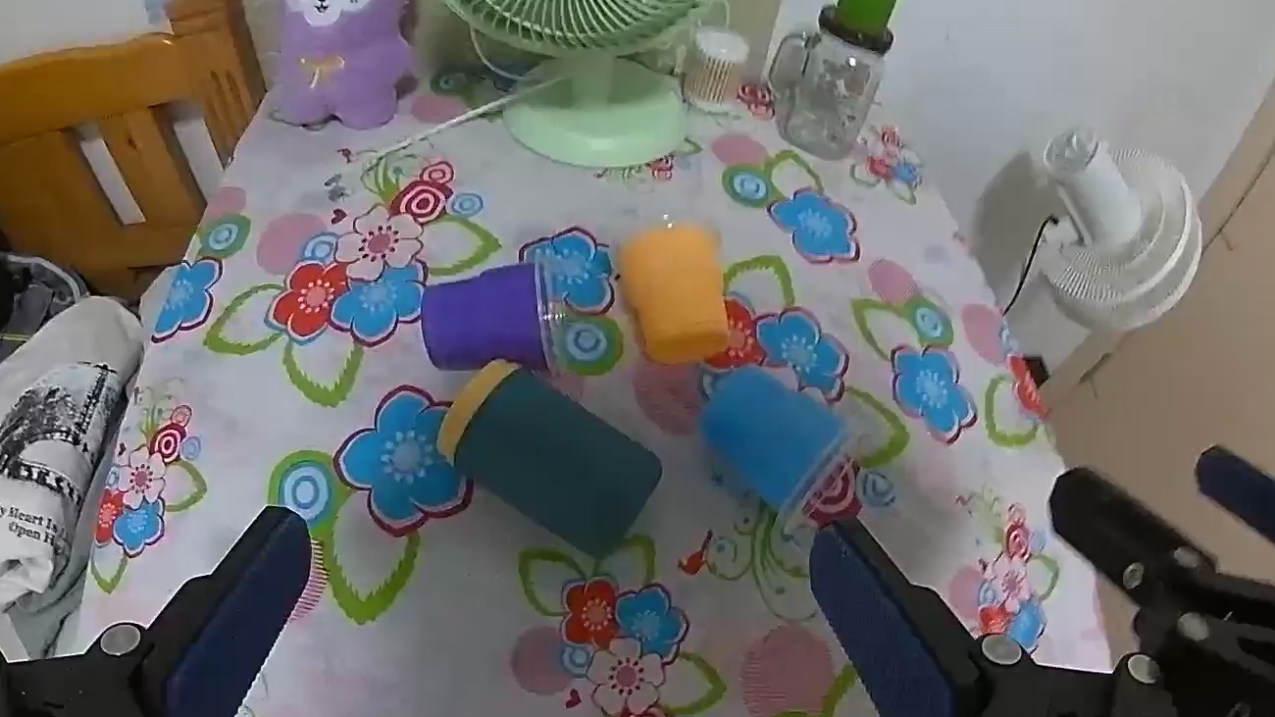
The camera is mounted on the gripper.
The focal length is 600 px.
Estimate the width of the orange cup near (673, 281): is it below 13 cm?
yes
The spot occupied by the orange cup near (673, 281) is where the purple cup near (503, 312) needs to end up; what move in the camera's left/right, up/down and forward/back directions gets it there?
10.2 cm to the right, 2.1 cm up and 2.6 cm forward
